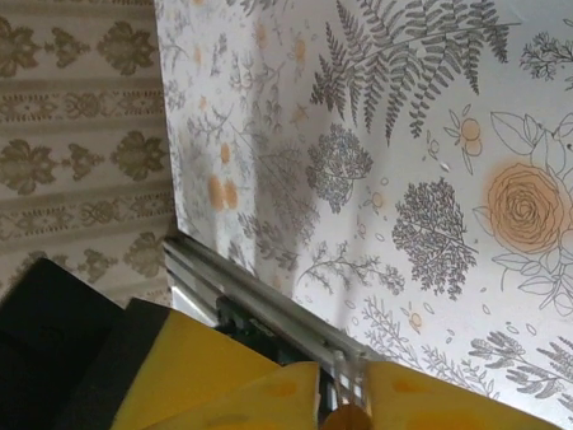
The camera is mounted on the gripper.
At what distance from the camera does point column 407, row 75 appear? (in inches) Close to 9.9 inches.
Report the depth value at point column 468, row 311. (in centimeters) 24.3 centimeters or so.
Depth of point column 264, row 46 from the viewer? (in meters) 0.380 meters from the camera.
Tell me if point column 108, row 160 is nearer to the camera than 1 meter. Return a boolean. True
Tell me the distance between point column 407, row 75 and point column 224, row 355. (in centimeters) Roughly 18.7 centimeters in a straight line.
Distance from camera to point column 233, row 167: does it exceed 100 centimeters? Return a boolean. False
